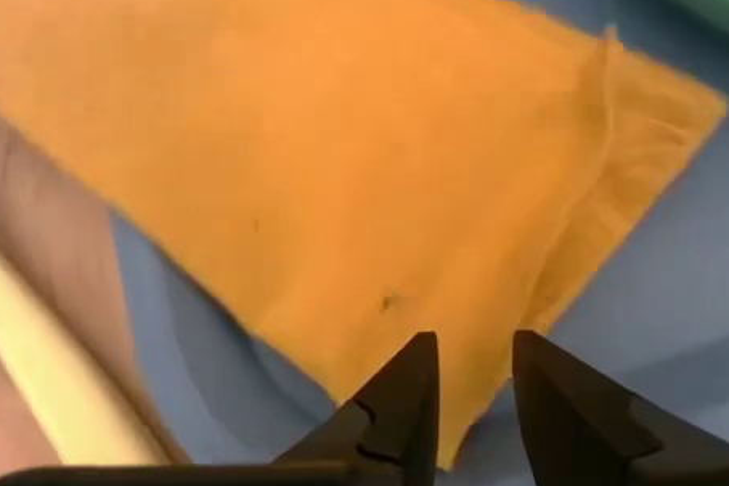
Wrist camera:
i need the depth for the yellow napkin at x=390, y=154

139 millimetres.

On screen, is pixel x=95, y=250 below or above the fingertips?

Above.

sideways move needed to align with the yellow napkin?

Left by 18 millimetres.

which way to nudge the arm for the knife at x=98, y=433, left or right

Left.

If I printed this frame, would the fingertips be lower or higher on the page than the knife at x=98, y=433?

Higher.

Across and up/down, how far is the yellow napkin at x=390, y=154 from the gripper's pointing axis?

Left by 18 millimetres / up by 34 millimetres.

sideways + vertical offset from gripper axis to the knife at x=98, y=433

Left by 90 millimetres / down by 29 millimetres.

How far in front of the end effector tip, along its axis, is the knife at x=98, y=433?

8 millimetres.

